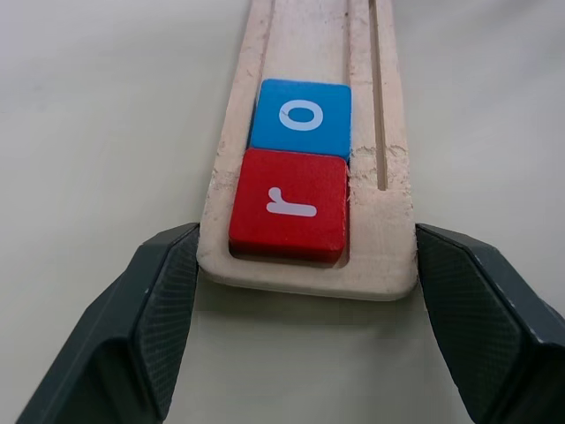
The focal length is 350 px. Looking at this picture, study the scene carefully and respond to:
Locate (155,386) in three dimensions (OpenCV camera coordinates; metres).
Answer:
(-0.024, 0.032, 0.065)

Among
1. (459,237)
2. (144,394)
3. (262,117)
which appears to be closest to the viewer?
(144,394)

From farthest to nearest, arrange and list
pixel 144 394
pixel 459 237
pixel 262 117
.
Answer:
1. pixel 262 117
2. pixel 459 237
3. pixel 144 394

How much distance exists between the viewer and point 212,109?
0.134 metres

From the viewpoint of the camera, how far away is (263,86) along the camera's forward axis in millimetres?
117

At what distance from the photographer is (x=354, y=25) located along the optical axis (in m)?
0.143

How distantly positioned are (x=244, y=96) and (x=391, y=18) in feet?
0.249

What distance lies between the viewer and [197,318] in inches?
3.86

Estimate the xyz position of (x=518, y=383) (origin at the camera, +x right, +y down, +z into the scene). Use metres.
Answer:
(0.041, 0.030, 0.060)

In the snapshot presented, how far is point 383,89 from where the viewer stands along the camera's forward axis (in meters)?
0.122

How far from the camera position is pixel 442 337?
0.082 meters

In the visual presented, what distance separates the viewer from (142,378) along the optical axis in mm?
61

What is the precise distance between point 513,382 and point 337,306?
0.149 feet

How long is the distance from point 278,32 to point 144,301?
0.403ft

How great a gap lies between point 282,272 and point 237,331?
0.072 ft

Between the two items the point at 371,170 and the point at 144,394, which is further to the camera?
the point at 371,170

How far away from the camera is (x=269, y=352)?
93mm

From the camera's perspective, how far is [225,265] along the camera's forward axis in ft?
0.295

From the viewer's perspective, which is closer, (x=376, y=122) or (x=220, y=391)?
(x=220, y=391)

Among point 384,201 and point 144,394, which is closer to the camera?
point 144,394

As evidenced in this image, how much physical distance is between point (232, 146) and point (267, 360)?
0.064m

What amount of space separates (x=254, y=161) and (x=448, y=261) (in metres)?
0.056

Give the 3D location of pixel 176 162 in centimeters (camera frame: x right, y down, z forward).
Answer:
(-3.7, -1.8, 12.1)
